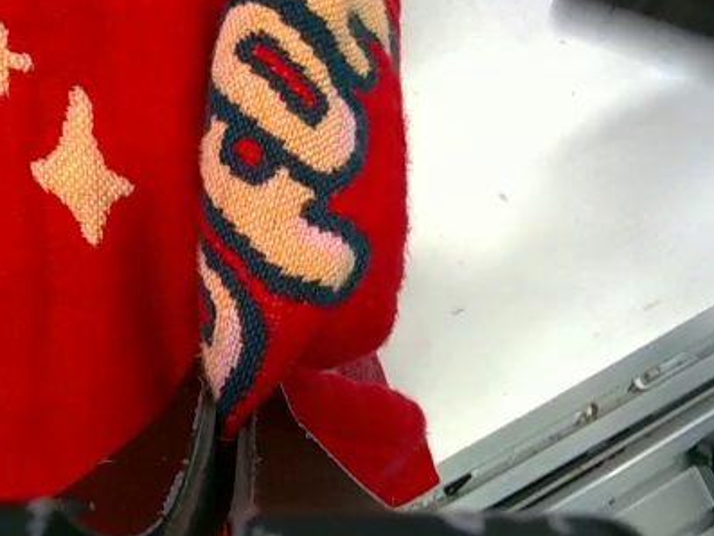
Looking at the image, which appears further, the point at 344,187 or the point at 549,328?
the point at 549,328

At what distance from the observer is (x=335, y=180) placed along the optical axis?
0.395 feet

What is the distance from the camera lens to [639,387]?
352 mm

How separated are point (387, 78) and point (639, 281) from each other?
26.5cm

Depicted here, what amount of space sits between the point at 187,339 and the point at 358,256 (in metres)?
0.06

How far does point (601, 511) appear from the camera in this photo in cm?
34.0

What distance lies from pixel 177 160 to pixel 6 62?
0.124ft

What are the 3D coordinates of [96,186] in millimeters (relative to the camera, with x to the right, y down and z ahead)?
(-54, -17, 141)

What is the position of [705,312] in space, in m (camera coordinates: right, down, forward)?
(0.168, 0.022, 0.365)

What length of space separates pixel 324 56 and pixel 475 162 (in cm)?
22.6

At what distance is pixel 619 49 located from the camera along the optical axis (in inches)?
14.34

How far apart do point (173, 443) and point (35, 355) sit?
6.8 centimetres

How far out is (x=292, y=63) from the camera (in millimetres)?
119

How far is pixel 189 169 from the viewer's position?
0.482 feet

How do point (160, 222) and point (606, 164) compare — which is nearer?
point (160, 222)

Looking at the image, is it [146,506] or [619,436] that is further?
[619,436]

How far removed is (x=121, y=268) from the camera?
0.15 metres

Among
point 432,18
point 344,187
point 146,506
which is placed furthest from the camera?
point 432,18

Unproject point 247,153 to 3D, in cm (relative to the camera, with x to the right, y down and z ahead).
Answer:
(-1.9, -1.9, 11.9)

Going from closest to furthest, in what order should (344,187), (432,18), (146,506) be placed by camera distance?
1. (146,506)
2. (344,187)
3. (432,18)

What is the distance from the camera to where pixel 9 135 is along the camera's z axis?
0.435 feet

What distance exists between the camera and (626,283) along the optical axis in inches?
13.94

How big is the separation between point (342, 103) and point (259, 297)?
3.6cm
